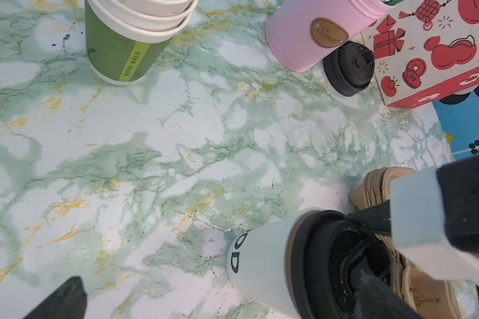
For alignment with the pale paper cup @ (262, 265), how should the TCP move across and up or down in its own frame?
4.0 cm right and 11.2 cm down
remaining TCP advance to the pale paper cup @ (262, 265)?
10.1 cm
